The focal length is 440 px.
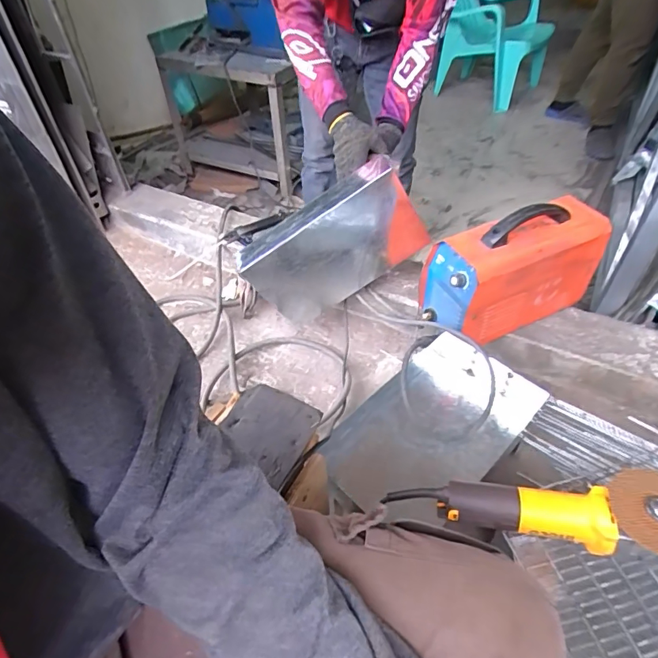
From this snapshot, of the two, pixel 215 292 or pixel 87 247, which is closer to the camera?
pixel 87 247

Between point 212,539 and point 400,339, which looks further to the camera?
point 400,339

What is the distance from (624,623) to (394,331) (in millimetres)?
685

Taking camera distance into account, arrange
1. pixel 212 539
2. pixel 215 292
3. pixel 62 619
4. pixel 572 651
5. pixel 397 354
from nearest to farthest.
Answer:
pixel 212 539 → pixel 62 619 → pixel 572 651 → pixel 397 354 → pixel 215 292

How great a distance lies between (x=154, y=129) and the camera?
2.291 metres

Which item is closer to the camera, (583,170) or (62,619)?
(62,619)

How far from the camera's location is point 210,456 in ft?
0.930

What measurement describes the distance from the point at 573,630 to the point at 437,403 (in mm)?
390

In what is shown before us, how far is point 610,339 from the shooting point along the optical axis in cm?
89.7

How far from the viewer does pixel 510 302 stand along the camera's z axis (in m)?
0.843

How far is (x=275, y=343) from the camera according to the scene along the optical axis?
3.552 feet

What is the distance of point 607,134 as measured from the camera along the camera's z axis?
2.245 m

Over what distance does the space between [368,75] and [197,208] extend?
595mm

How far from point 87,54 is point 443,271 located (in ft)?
6.999

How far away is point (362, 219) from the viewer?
105.4cm

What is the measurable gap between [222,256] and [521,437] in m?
0.863

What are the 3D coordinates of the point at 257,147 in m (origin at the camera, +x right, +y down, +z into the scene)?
(-0.322, -0.822, 2.008)

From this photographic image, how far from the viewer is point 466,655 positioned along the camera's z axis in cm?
27.9

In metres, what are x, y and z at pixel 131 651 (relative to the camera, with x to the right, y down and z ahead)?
(-0.146, 0.238, 0.327)

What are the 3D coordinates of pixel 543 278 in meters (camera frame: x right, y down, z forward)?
(0.406, -0.097, 0.842)

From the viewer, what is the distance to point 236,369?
3.440 feet

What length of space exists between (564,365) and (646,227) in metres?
0.391

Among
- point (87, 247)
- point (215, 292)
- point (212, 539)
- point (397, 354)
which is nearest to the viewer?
point (87, 247)
